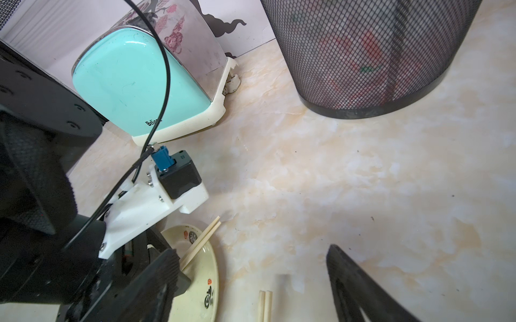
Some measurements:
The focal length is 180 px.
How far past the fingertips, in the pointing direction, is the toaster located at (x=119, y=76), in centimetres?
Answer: Still 24.9 cm.
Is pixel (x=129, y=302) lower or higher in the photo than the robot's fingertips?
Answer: In the photo, pixel (x=129, y=302) appears lower than the robot's fingertips.
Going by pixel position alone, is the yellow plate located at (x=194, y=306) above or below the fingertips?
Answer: The yellow plate located at (x=194, y=306) appears below the fingertips in the photo.
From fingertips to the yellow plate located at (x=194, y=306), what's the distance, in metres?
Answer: Roughly 0.158 m.
